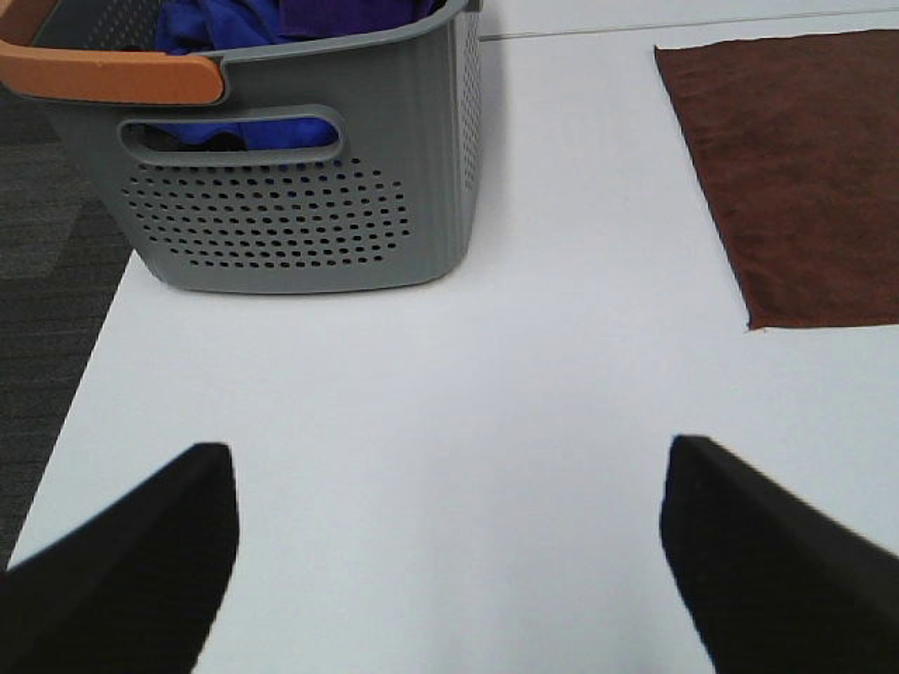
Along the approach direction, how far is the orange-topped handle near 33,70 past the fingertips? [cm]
26.3 centimetres
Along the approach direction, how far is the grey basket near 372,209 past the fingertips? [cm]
31.0 centimetres
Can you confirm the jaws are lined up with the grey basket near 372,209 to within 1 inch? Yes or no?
No
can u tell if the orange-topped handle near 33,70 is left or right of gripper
Left
